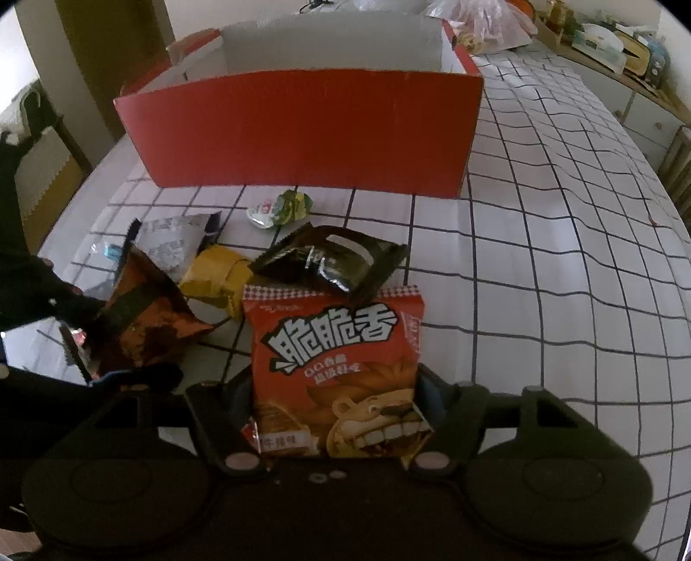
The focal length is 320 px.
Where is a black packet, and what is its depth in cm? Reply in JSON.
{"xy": [341, 262], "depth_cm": 16.8}
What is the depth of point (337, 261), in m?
0.168
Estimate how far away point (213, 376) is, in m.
0.175
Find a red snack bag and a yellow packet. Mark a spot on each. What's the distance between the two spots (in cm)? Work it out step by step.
Red snack bag: pixel (334, 370), depth ≈ 12.5 cm
Yellow packet: pixel (217, 277), depth ≈ 18.3 cm
Offset across the image ≈ 8.2 cm
Depth offset = 18.3 - 12.5 = 5.8 cm
Distance = √(offset across the image² + depth offset²) = √(8.2² + 5.8²) = 10.0 cm
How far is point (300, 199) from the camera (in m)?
0.220
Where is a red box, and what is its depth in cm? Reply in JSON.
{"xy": [349, 100], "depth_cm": 17.2}
